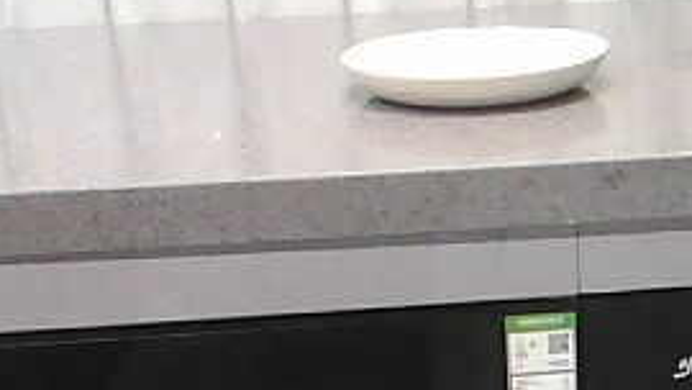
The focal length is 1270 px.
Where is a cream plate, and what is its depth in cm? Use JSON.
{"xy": [542, 57], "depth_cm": 97.0}
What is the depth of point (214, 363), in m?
0.79
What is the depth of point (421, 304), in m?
0.79
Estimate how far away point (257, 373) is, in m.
0.80
